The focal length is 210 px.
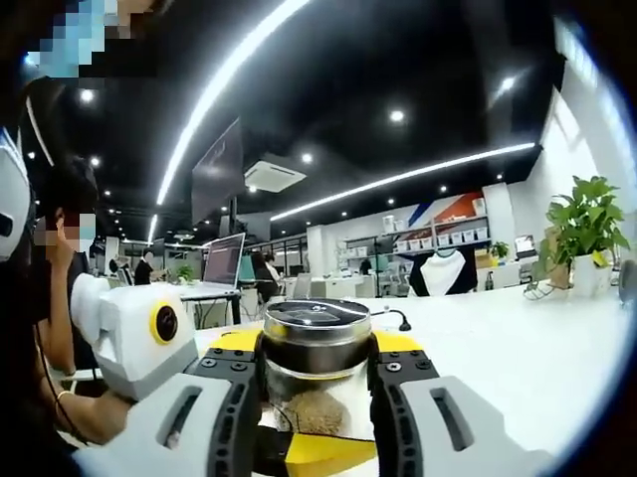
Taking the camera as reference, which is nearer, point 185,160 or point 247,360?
point 247,360

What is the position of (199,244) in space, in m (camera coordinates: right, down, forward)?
(-3.454, 0.205, 5.545)

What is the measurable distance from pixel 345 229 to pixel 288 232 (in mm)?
1703

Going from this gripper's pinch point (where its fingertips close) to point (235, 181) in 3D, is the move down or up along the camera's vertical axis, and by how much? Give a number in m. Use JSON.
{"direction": "up", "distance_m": 0.274}

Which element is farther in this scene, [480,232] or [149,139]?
[480,232]

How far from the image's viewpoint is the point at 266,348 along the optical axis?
3.52 inches

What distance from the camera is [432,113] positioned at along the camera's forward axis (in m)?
2.226

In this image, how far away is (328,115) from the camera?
2.376 m

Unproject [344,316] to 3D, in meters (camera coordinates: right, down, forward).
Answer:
(0.013, 0.037, 0.093)

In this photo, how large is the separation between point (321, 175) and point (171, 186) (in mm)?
3126

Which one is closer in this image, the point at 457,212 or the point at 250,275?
the point at 250,275

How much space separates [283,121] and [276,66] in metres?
0.907

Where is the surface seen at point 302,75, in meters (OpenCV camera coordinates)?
(-0.147, -1.699, 1.695)

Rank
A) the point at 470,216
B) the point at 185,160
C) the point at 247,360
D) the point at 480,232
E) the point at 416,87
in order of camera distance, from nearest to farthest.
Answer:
the point at 247,360
the point at 416,87
the point at 185,160
the point at 480,232
the point at 470,216

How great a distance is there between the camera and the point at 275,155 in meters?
3.097

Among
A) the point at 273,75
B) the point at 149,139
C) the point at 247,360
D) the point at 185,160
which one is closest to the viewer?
the point at 247,360

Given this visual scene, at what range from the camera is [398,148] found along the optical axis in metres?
3.140

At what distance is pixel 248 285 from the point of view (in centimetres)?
217.1

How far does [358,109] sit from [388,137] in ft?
2.678

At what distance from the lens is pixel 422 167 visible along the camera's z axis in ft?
11.367

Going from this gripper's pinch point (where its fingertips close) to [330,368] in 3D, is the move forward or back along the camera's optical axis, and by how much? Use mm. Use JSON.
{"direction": "back", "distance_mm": 48}

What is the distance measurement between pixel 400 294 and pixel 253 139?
4304mm

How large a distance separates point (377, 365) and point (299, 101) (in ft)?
8.632

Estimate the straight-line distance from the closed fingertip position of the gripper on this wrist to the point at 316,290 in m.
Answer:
3.735

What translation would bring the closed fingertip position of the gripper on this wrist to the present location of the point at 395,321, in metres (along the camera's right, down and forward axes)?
(0.252, 0.222, 0.494)

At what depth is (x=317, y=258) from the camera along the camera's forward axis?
5754 millimetres

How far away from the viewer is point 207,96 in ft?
4.837
